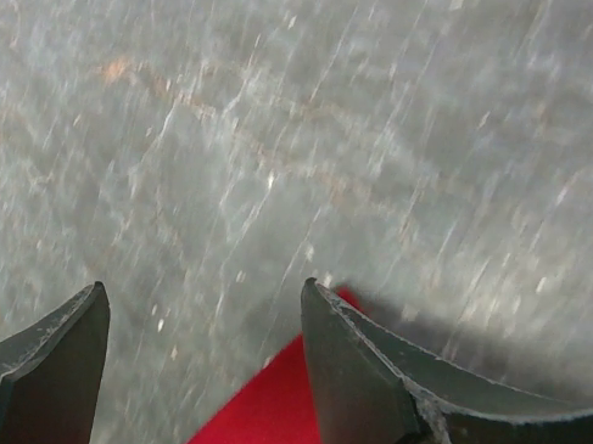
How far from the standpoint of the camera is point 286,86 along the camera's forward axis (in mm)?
180

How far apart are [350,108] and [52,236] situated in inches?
7.22

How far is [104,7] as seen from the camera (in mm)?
273

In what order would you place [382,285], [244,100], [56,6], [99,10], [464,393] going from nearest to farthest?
[464,393] → [382,285] → [244,100] → [99,10] → [56,6]

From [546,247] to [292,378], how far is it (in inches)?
2.94

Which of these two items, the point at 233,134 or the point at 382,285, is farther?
the point at 233,134

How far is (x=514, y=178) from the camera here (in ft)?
0.427

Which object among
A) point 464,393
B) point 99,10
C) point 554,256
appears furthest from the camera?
point 99,10

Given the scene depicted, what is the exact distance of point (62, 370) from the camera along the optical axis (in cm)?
9.6

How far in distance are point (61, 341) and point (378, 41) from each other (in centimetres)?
12.1

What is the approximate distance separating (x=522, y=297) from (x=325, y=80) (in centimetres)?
8.6

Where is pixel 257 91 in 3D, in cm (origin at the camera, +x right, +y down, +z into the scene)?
(-1.4, -4.6, 18.8)

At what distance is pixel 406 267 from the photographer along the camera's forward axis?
0.466 feet

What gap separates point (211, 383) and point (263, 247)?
0.165ft

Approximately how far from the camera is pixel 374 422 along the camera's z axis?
0.089 m

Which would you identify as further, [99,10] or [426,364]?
[99,10]

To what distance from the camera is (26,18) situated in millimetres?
345

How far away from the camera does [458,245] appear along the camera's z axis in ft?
0.443

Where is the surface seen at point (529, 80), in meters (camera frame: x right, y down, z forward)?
(0.053, -0.033, 0.133)

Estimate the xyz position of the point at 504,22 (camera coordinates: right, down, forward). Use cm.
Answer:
(5.0, -4.9, 13.9)

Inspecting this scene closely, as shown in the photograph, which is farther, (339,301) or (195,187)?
(195,187)

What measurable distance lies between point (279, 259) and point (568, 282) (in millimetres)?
79

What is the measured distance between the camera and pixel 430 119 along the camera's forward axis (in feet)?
0.478
